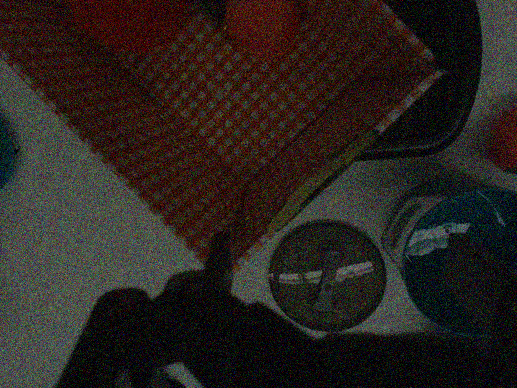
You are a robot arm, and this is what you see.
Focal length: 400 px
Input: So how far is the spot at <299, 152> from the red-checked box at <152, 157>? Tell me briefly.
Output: Around 10.5 cm.
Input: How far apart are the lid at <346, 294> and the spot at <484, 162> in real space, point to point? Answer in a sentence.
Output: It's about 17.2 cm.
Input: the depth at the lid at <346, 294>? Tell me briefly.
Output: Roughly 38.5 cm.
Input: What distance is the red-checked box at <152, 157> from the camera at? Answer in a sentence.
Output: It's 28.0 cm away.
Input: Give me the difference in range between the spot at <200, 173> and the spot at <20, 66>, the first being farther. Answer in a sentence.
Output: The spot at <200, 173> sits 5.6 cm further back.
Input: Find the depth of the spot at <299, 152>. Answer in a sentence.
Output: The depth is 28.8 cm.
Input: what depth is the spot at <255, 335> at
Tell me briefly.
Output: 8.8 cm or so.
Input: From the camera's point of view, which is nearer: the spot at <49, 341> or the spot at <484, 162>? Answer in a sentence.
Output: The spot at <484, 162> is closer.
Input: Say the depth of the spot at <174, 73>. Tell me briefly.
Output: About 32.7 cm from the camera.
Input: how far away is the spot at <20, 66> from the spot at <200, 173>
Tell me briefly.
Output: Roughly 13.4 cm.
